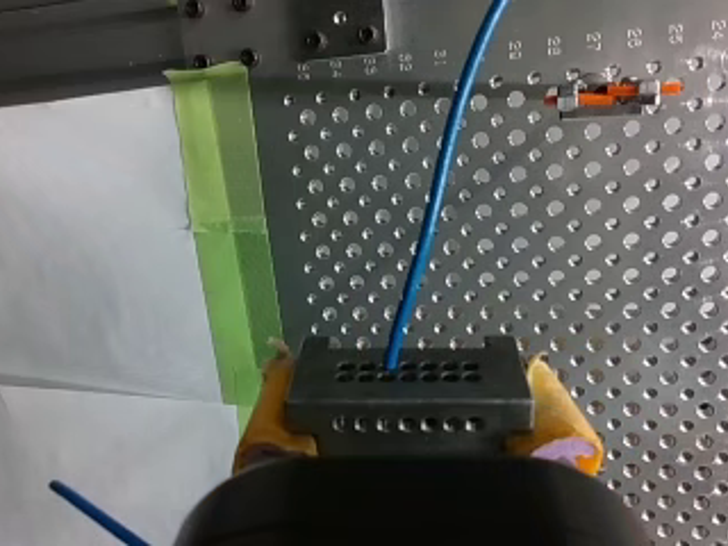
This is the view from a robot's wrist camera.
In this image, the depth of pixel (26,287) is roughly 49.7 centimeters.
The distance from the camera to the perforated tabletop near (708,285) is 36.7 centimeters.
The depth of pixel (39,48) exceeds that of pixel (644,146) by 8.9 centimeters.
